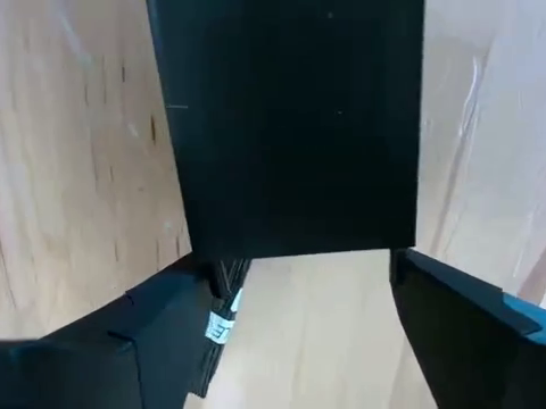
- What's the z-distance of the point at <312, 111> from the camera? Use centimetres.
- 7.1 centimetres
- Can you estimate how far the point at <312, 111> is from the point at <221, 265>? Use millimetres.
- 47 millimetres
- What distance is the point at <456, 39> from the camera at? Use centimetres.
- 10.5 centimetres
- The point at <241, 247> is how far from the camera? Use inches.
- 3.2 inches
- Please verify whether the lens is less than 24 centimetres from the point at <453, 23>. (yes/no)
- Yes
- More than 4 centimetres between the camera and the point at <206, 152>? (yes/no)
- Yes
